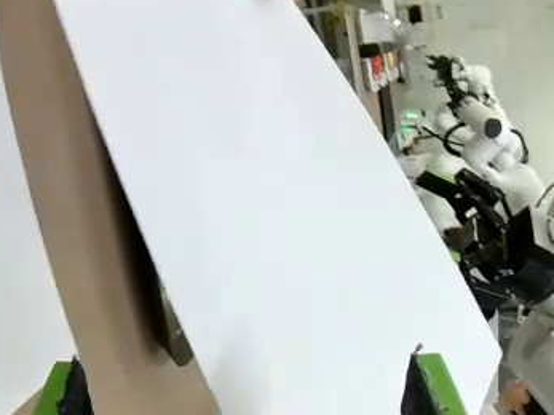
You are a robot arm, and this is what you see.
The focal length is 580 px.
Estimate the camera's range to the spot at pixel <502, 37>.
The camera is 176.7 inches from the spot at pixel <502, 37>.
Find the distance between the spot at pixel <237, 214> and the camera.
Close to 8.1 inches.
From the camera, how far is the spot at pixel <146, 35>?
About 7.9 inches.
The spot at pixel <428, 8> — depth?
The spot at pixel <428, 8> sits about 159.5 inches away.
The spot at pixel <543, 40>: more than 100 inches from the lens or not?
yes
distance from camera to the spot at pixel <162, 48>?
Around 8.1 inches.
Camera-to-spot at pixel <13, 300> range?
Estimated at 15.5 inches.
